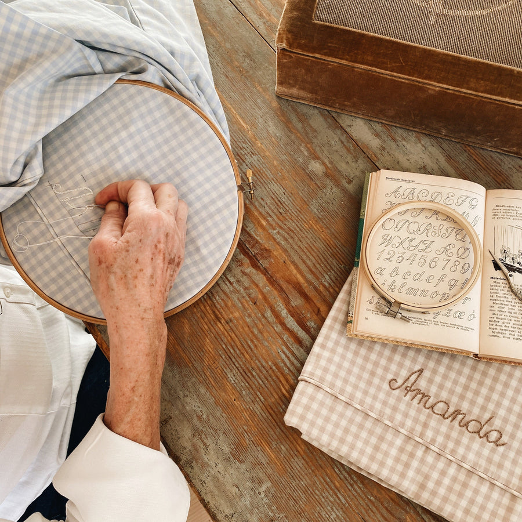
The estimated distance from the small embroidery hoop at (x=403, y=302) to the book page at (x=420, y=264) is 1.8 inches.
In camera coordinates, the small embroidery hoop at (x=403, y=302) has a depth of 22.6 inches.
distance from point (x=435, y=93) to point (x=437, y=33) is roughly 2.5 inches
The depth of the book page at (x=420, y=264) is 23.1 inches.
